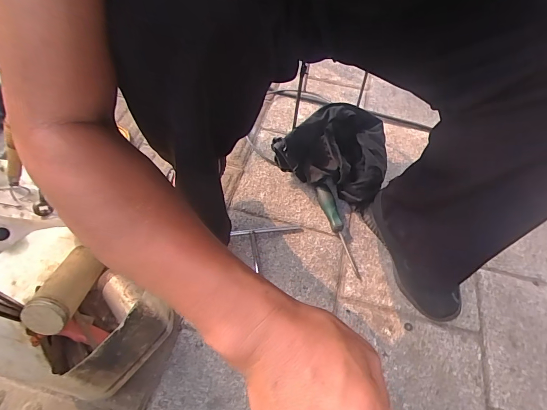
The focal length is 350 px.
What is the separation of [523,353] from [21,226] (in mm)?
746

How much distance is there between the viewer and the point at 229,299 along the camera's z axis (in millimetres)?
250

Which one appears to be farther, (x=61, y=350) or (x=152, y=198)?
(x=61, y=350)

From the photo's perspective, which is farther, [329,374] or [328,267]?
[328,267]

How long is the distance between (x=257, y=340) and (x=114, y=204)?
144 mm

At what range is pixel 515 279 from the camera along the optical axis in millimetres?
662

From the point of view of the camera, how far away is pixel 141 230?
25.5 cm

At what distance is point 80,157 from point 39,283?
1.463 ft

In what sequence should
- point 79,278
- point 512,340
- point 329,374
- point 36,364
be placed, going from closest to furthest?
point 329,374, point 36,364, point 79,278, point 512,340

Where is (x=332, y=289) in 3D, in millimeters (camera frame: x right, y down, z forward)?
(109, 156, 635)

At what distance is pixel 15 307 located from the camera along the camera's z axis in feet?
1.72

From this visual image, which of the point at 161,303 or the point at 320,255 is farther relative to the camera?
the point at 320,255

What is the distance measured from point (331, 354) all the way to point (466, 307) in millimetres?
503

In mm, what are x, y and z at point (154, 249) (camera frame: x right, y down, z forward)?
(-88, 33, 254)

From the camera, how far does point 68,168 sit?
245 mm

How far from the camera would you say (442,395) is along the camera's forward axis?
21.42 inches

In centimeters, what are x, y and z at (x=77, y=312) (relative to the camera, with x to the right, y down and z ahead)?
(-29.1, 16.0, 51.3)

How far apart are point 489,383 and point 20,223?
0.68 m

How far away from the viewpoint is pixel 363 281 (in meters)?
0.65

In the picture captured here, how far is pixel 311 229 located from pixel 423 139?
405 millimetres

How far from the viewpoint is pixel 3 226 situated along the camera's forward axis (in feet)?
0.98

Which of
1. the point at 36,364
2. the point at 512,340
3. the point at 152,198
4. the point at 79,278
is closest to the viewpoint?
the point at 152,198

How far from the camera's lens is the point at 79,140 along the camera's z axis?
0.815ft
